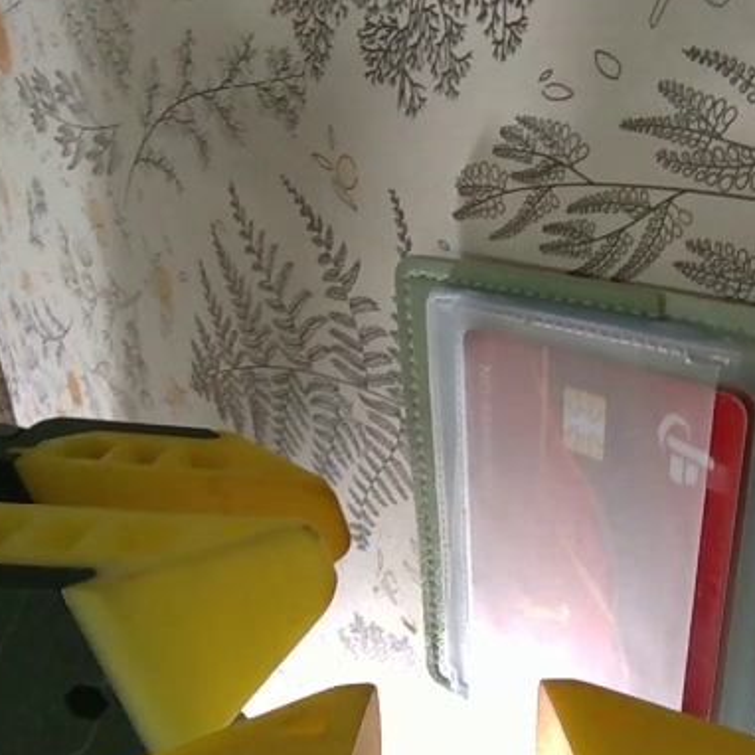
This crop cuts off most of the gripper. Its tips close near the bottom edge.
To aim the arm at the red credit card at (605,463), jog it 24 mm right and 14 mm up.
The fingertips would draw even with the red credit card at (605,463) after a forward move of 39 mm.
